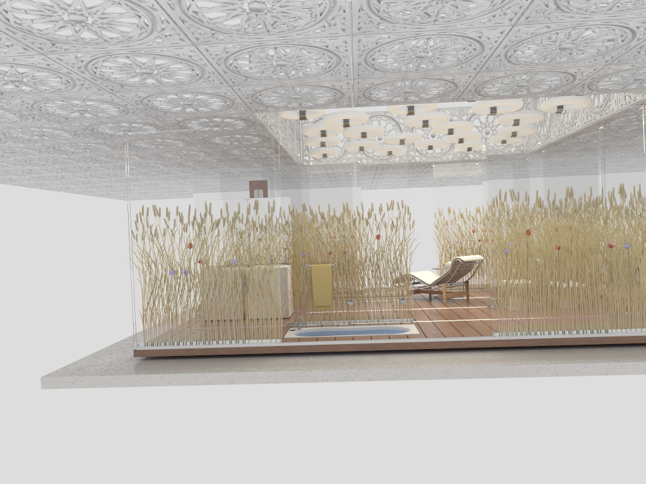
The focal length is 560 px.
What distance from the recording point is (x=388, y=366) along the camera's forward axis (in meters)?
6.02

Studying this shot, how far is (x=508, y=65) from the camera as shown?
5.23 m

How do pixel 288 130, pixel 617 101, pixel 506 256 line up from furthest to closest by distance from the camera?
pixel 288 130
pixel 617 101
pixel 506 256

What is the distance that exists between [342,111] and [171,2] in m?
4.99

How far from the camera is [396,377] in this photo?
5.93 metres

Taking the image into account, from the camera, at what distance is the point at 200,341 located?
6741mm

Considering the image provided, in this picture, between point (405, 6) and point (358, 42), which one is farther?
point (358, 42)

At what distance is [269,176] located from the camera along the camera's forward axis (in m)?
6.65

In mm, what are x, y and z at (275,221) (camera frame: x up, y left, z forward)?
(244, 567, 6662)

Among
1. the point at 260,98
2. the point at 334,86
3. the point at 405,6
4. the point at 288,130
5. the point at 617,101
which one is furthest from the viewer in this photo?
the point at 288,130

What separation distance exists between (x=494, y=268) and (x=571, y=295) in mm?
921

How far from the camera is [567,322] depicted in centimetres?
648

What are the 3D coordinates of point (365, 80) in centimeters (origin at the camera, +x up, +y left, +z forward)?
(160, -42, 555)

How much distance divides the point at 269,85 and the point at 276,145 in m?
3.81

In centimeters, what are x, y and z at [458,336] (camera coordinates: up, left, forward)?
(-113, -163, 669)

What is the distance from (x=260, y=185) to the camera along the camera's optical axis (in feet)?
21.9

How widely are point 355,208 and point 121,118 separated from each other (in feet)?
10.7

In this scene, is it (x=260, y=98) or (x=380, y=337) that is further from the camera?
(x=380, y=337)

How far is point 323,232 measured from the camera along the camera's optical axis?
7882mm

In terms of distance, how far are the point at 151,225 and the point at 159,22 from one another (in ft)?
10.9

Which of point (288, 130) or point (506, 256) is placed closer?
point (506, 256)

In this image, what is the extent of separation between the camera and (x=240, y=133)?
6665 millimetres

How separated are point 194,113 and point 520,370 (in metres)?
4.70
